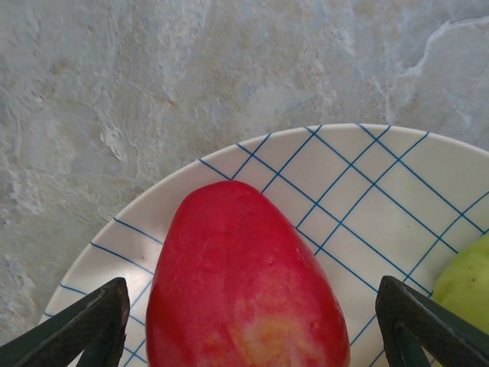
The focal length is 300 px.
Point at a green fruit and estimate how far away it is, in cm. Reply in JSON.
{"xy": [466, 284], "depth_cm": 9.6}
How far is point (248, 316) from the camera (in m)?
0.07
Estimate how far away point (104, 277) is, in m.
0.11
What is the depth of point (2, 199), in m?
0.12
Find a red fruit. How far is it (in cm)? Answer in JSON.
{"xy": [244, 267], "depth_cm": 8.0}
